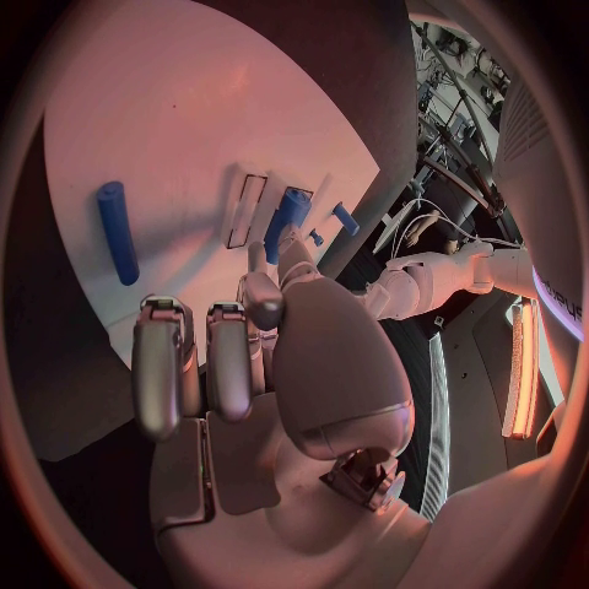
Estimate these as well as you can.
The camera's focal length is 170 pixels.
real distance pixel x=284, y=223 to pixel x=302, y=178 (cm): 5
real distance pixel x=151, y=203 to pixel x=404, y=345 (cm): 237
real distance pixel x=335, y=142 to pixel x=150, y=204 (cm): 16
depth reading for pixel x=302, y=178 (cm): 14
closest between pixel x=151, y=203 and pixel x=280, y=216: pixel x=151, y=203
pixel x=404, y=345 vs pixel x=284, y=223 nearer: pixel x=284, y=223
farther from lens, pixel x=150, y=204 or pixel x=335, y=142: pixel x=335, y=142
